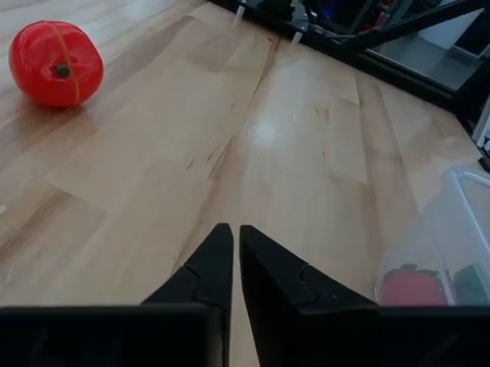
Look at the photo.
Depth estimate for the red tomato near (54,59), please.
=> Its depth is about 8.3 inches.
Does the red tomato near (54,59) fit in 5 inches of space side to side? Answer yes or no.
=> yes
